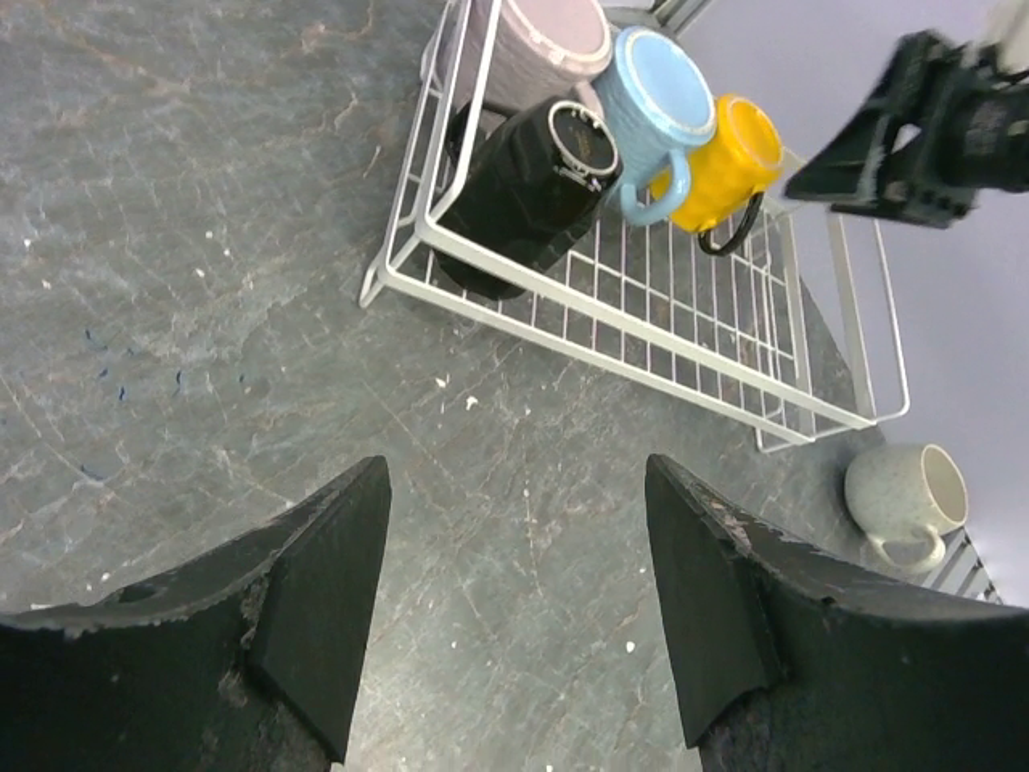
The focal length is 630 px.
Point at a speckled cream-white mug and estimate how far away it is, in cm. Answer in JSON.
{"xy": [906, 491], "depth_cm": 56.9}
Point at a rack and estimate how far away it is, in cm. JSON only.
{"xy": [705, 328], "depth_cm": 60.4}
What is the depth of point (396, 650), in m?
0.35
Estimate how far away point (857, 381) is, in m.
0.53
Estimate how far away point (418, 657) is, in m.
0.35
